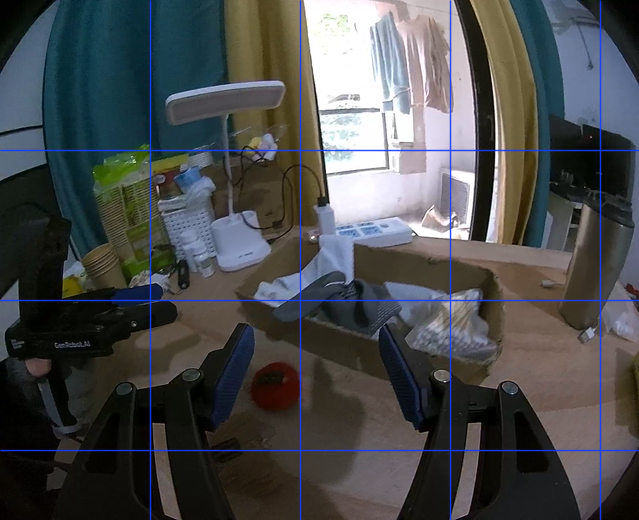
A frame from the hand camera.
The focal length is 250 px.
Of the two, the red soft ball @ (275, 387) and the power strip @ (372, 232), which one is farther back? the power strip
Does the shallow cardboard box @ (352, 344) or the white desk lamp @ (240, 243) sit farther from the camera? the white desk lamp
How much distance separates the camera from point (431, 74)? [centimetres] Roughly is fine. about 111 cm
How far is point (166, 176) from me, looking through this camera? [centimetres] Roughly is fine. about 39 cm
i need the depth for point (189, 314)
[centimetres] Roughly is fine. about 33 cm
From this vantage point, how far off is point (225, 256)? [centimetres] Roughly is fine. about 45 cm
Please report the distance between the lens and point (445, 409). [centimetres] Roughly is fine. about 6 cm
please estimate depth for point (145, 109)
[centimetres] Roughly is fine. about 46 cm
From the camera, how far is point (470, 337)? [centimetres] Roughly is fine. about 16 cm
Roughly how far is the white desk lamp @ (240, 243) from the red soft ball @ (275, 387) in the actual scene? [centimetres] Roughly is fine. about 32 cm
